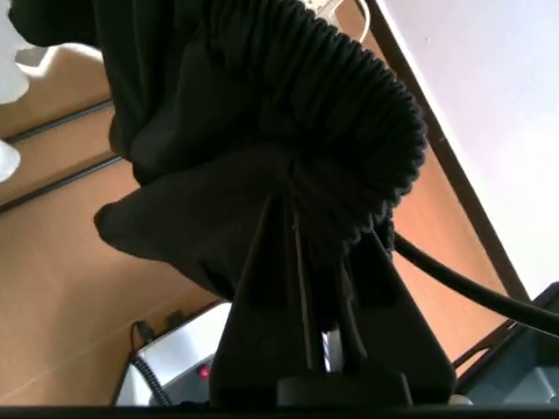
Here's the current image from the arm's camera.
How far away does the spot at [177, 393] sit from the point where this was shot (cm)?
I'd estimate 85.0cm.
How far away does the spot at [37, 376] sit from the point where this was shot (cm)?
I'd estimate 98.7cm.
How far away does the spot at [140, 278] sit from the point where this was shot (cm)?
I'd estimate 110.9cm.
